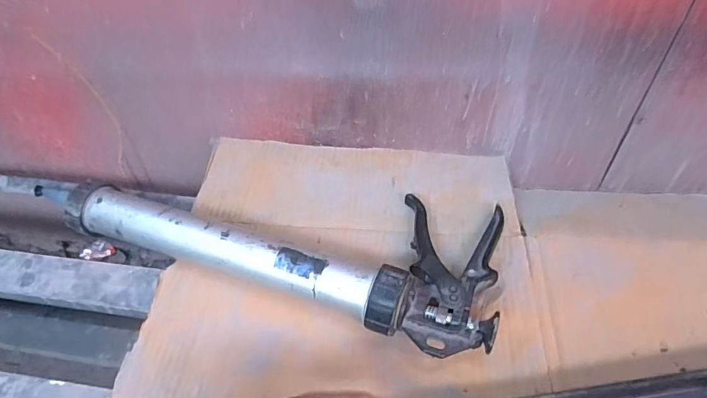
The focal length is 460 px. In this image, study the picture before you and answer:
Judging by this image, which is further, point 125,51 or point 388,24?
point 125,51

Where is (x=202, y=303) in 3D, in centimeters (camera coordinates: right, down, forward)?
(-15.9, 11.0, 48.0)

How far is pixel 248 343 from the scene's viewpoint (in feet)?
1.498

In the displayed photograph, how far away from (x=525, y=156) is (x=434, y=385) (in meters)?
0.346

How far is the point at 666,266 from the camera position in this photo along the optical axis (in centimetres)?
48.3

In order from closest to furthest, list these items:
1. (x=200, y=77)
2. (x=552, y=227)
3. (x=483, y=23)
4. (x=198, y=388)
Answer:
1. (x=198, y=388)
2. (x=483, y=23)
3. (x=552, y=227)
4. (x=200, y=77)

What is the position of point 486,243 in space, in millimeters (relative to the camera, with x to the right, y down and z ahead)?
(144, 48, 495)

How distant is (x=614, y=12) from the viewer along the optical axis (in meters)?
0.456

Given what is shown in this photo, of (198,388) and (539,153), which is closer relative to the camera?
(198,388)

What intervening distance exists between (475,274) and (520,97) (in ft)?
0.756

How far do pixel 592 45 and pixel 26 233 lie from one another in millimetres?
1070

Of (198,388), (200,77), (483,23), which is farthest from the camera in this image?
(200,77)

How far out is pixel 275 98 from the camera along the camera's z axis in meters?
0.605

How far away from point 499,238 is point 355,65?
0.857ft

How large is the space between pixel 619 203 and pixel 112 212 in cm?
62.3

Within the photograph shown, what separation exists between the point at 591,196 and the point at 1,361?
41.00 inches

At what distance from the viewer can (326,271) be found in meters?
0.443

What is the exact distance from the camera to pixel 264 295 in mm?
483

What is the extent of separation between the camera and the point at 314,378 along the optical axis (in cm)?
43.5

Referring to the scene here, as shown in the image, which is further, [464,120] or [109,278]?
[464,120]

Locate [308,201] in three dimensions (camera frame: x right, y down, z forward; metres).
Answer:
(-0.056, 0.003, 0.569)

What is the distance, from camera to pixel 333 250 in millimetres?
520

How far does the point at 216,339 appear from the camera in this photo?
45.8cm
